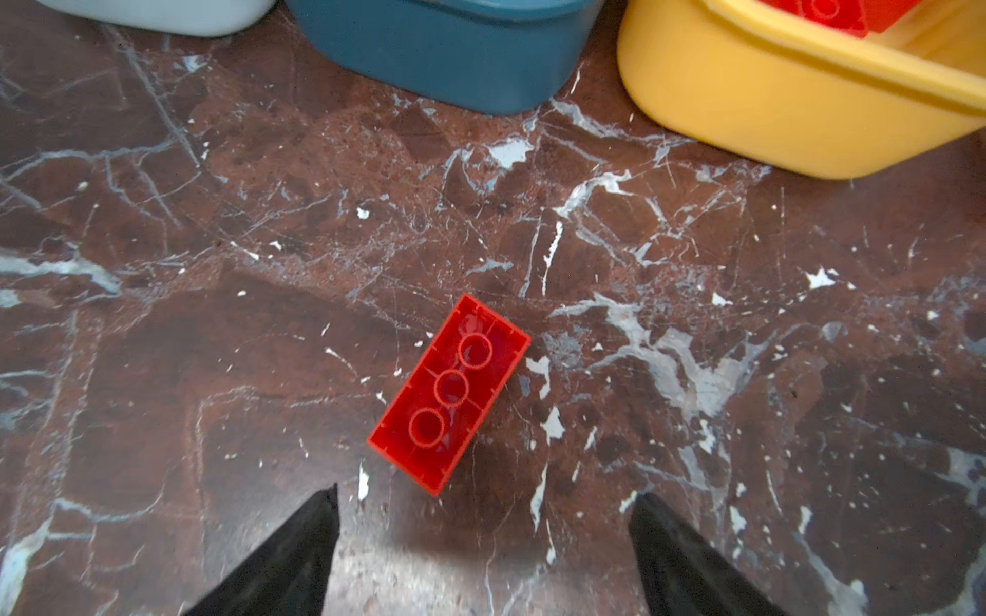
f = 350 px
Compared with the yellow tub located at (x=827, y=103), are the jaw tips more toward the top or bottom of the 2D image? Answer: The jaw tips are nearer the bottom of the 2D image than the yellow tub located at (x=827, y=103).
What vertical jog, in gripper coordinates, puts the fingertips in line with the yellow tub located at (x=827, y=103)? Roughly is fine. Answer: It's 0.09 m up.
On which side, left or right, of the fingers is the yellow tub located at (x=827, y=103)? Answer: Pretty sure it's right.
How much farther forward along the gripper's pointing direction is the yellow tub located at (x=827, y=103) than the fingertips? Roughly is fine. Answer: 0.08 m forward.
